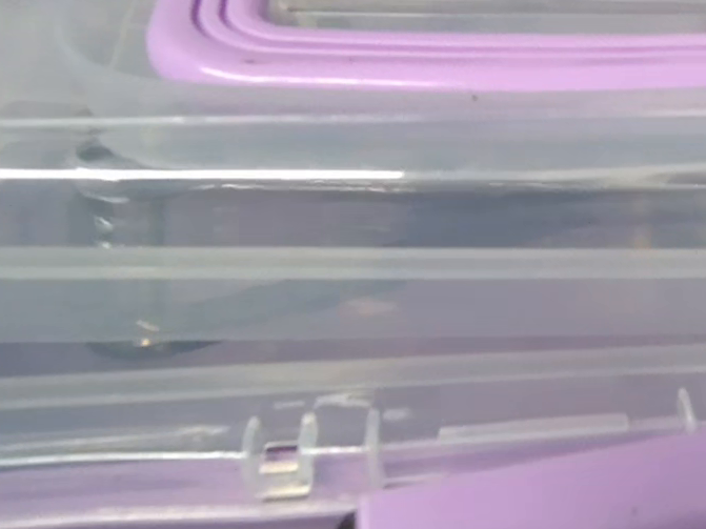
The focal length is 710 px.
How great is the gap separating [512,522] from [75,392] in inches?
3.10

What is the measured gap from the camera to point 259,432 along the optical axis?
120 mm

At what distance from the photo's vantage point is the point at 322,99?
12.0 centimetres

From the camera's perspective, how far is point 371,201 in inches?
4.72

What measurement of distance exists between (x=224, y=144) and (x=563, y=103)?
5.4cm

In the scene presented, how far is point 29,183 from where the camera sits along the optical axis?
0.396ft

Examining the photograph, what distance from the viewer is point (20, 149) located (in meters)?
0.12

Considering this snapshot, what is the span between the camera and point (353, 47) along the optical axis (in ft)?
0.41

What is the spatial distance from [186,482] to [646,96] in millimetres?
93

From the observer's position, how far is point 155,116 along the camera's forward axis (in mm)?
120

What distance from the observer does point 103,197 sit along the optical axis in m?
0.13

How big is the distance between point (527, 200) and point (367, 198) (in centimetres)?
2.7

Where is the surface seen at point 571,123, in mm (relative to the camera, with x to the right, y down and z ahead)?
(36, -21, 110)

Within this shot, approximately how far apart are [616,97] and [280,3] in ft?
0.23

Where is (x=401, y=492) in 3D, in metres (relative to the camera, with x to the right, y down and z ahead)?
(0.006, 0.023, 0.083)

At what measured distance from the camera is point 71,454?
0.419 feet

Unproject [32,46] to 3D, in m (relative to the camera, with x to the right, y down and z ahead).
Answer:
(-0.054, -0.037, 0.141)

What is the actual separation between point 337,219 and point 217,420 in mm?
34
